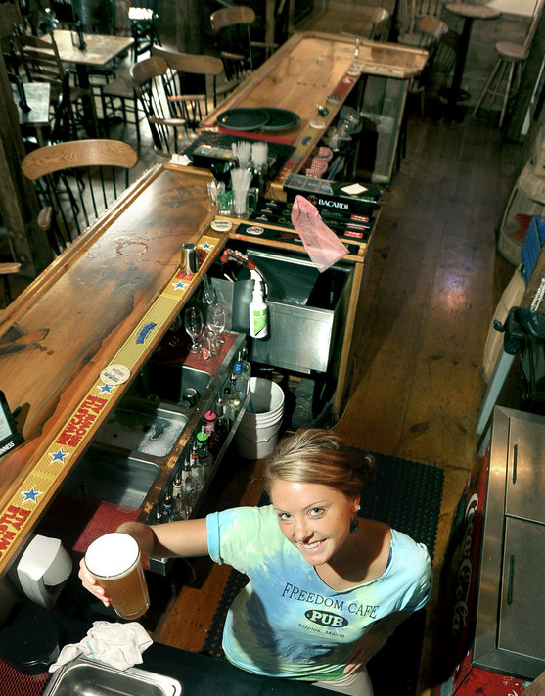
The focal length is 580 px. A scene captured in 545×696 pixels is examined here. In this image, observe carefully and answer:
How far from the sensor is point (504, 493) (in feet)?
8.06

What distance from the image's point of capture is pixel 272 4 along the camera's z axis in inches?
314

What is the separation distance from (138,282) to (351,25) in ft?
24.5

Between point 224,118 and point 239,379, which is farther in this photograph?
point 224,118

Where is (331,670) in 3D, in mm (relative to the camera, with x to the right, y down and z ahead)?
(197, 1078, 1887)

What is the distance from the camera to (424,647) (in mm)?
2705

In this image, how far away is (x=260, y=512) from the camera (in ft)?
5.51

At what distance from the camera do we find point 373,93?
605 centimetres

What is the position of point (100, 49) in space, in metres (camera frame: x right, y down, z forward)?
(-1.93, -3.33, 6.56)

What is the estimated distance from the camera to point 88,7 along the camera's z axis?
7.67 metres

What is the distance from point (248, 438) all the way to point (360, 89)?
13.6ft

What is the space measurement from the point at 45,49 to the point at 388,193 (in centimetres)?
402

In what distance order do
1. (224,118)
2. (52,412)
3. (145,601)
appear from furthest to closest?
(224,118), (52,412), (145,601)

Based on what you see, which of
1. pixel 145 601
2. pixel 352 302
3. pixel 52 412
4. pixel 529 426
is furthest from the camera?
pixel 352 302

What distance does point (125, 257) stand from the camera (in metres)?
3.06

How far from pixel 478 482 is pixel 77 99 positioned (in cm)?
576

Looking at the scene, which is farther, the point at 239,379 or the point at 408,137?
the point at 408,137

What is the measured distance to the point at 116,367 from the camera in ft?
7.87

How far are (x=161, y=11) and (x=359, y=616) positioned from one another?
12.1 metres

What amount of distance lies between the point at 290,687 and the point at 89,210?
16.4 ft

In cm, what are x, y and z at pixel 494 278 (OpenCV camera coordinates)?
(203, -63, 529)

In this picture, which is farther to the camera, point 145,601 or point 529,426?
point 529,426

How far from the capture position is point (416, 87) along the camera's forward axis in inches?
318
